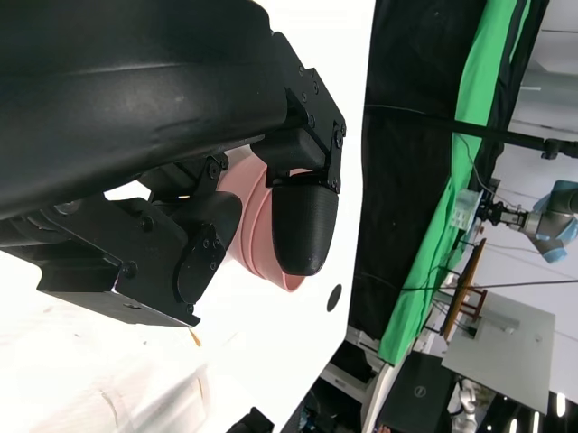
Distance of point (461, 308) from the lens, in cm? Use a full sentence.
=> The estimated depth of point (461, 308) from the camera is 134.9 cm.
Is point (396, 327) further back in the scene than point (261, 405)? Reply YES or NO.
=> YES
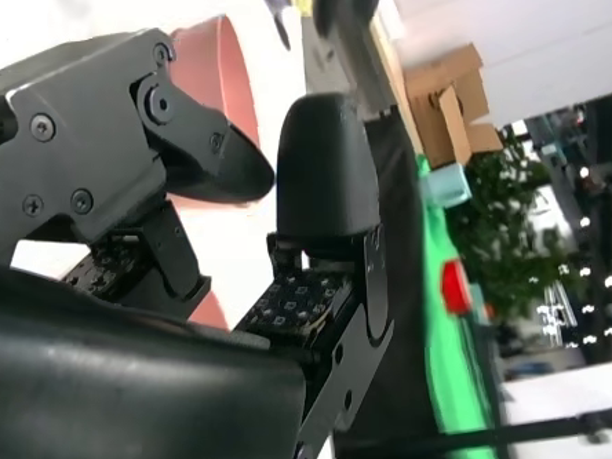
Distance of point (524, 70) from the lens, in cm? Use a full sentence.
=> The estimated depth of point (524, 70) from the camera is 233.3 cm.
Is point (583, 124) further back in the scene than point (456, 320)? Reply YES or NO.
=> YES
